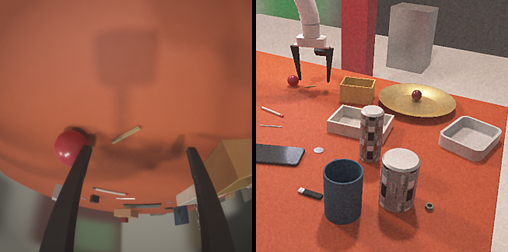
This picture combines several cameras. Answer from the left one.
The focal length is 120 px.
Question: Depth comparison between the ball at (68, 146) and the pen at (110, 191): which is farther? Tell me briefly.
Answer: The more distant is the pen.

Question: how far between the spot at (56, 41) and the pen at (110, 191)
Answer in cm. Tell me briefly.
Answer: Around 30.9 centimeters.

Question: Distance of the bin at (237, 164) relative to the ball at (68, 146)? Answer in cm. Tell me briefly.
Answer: It comes to 19.1 centimeters.

